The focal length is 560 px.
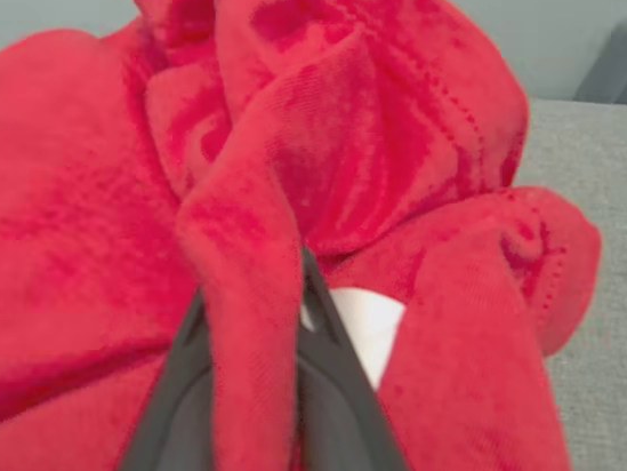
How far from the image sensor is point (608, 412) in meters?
0.193

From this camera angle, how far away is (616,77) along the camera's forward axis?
58.1 centimetres

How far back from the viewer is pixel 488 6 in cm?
52.5

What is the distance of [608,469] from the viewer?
0.599 feet

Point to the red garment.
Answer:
(30, 295)

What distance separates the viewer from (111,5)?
535mm
